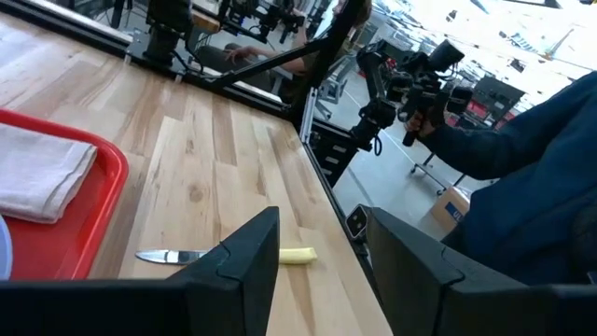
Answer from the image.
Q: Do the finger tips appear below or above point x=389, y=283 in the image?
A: Above
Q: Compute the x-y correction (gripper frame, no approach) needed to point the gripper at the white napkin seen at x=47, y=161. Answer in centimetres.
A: left: 28.7 and down: 4.7
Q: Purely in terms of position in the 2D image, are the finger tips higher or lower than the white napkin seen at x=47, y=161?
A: Lower
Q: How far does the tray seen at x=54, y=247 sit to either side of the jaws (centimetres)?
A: left: 22.9
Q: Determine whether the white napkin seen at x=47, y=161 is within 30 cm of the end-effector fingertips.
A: No
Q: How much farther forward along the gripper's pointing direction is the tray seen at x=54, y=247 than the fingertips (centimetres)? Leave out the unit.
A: 12.8
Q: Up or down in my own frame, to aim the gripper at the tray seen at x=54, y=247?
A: down
